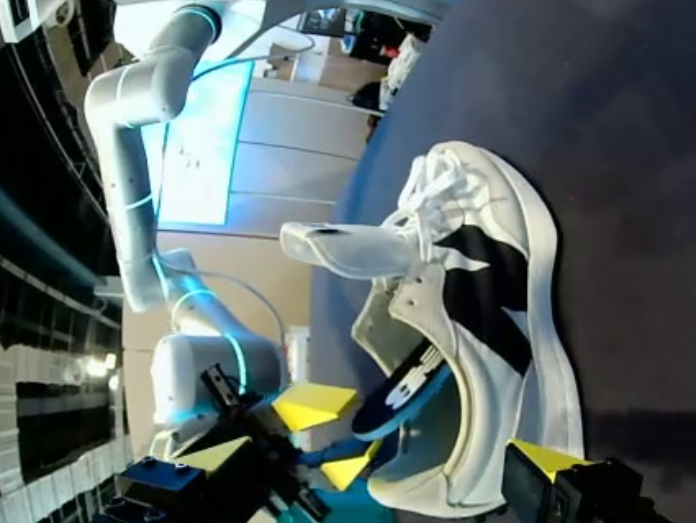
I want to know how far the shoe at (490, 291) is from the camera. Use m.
0.177

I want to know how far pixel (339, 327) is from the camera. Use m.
0.740

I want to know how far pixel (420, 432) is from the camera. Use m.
0.181

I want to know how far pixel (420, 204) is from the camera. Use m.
0.209

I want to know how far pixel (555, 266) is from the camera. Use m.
0.203

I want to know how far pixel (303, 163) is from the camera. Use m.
2.609

